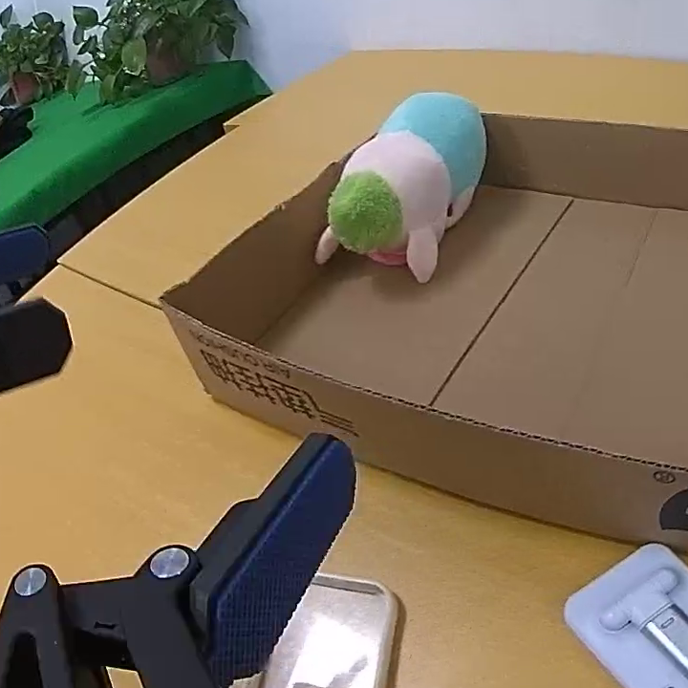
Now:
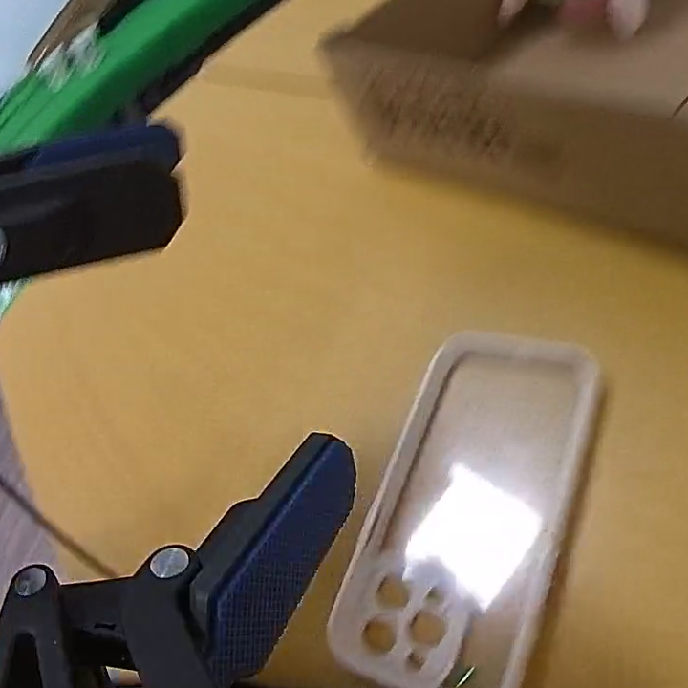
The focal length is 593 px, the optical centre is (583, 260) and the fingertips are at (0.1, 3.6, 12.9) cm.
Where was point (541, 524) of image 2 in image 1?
out of view
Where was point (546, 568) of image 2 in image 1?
out of view
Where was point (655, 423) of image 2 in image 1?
[439, 637]
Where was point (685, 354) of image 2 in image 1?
[459, 582]
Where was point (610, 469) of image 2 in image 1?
[409, 671]
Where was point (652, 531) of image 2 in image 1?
out of view
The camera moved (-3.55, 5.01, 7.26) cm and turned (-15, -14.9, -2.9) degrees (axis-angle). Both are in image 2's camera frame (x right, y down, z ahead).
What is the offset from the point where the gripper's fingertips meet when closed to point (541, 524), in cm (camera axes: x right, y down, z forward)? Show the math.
In image 1: out of view, so can't triangulate
Depth ≈ 20.2 cm
Right of the camera ≈ -1.6 cm
Down from the camera ≈ 9.7 cm
Offset = (right, down, depth) − fingertips = (-1.6, 9.7, 20.2) − (0.1, 3.6, 12.9) = (-1.7, 6.1, 7.3) cm
Between the fingers? no
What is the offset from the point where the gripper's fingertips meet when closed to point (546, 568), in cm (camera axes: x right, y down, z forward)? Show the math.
In image 1: out of view, so can't triangulate
Depth ≈ 18.9 cm
Right of the camera ≈ -1.3 cm
Down from the camera ≈ 10.9 cm
Offset = (right, down, depth) − fingertips = (-1.3, 10.9, 18.9) − (0.1, 3.6, 12.9) = (-1.4, 7.3, 6.0) cm
Between the fingers? no
